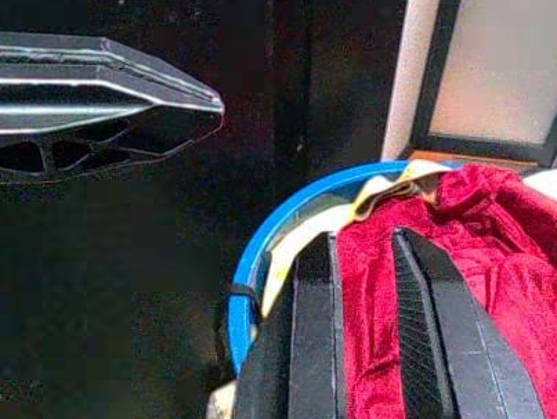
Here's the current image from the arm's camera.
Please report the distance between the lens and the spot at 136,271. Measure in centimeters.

I'd say 50.7 centimeters.

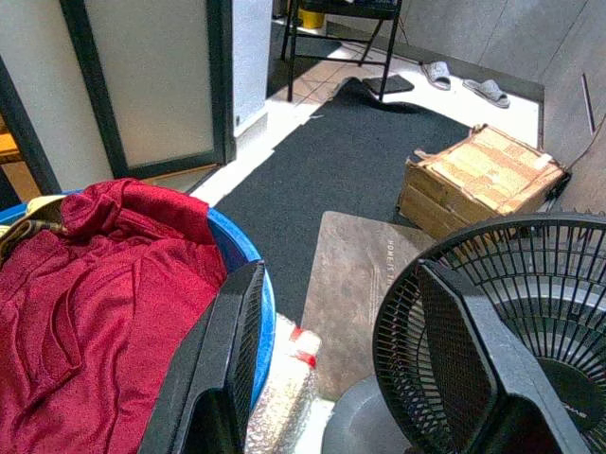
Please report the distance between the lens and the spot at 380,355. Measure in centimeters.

I'd say 43.9 centimeters.

